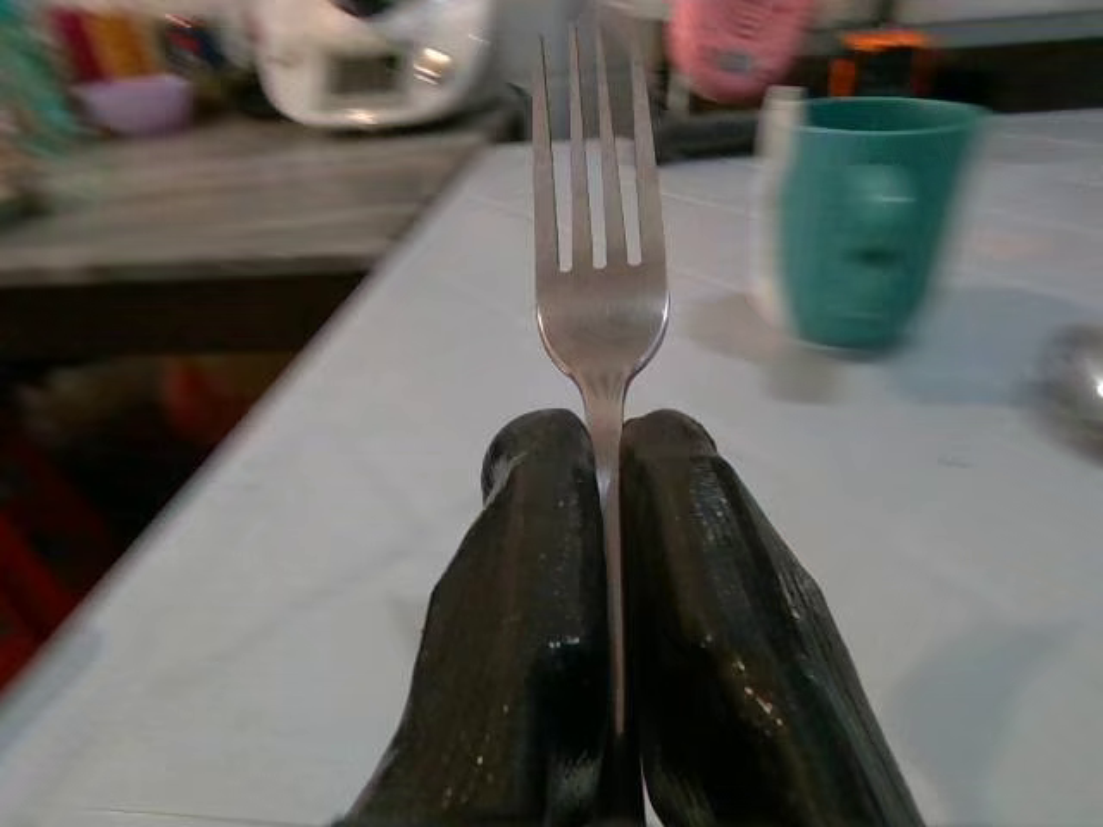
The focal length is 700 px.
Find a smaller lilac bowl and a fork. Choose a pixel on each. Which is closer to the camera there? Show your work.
Smaller lilac bowl: pixel (150, 104), depth ≈ 94.1 cm
Fork: pixel (598, 314), depth ≈ 11.9 cm
Comparison: 11.9 < 94.1
Closer to the camera: fork
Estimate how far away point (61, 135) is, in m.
0.900
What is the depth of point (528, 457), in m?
0.084
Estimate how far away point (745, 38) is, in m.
0.642
